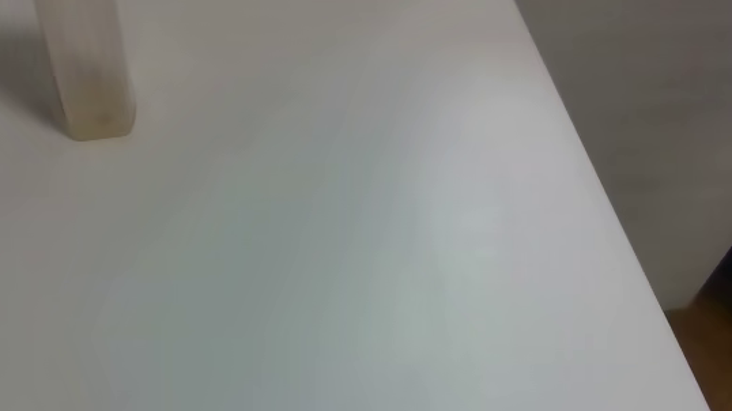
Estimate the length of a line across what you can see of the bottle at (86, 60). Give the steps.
Actual size ≈ 4.0 cm
Opposite edges: (52, 67), (124, 54)
Size in the image = sqrt((124 - 52)^2 + (67 - 54)^2) = 73 px
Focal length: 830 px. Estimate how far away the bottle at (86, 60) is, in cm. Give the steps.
Distance from the camera = focal length * actual size / size in the image = 830 * 4.0 / 73 = 45.5 cm
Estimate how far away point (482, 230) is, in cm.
47.0
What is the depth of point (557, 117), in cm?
54.5
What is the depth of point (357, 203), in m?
0.477
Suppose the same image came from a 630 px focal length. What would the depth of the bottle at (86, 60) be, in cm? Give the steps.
Distance from the camera = focal length * actual size / size in the image = 630 * 4.0 / 73 = 34.5 cm
